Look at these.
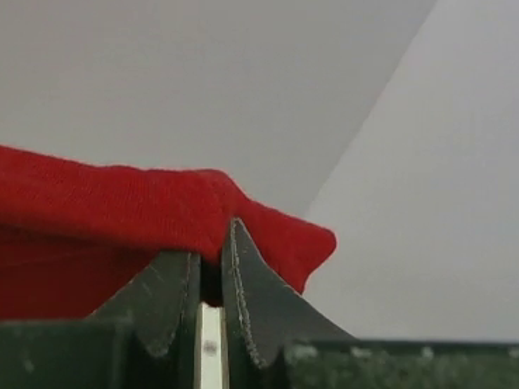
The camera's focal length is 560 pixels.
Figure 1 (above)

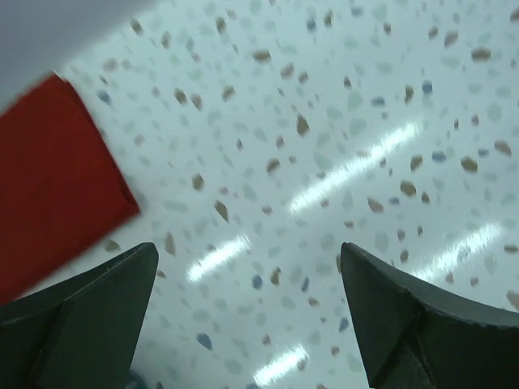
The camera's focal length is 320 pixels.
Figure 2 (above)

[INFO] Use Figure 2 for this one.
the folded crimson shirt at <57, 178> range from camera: 15.3 inches
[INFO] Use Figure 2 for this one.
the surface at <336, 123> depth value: 14.5 inches
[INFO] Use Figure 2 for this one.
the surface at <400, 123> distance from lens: 14.1 inches
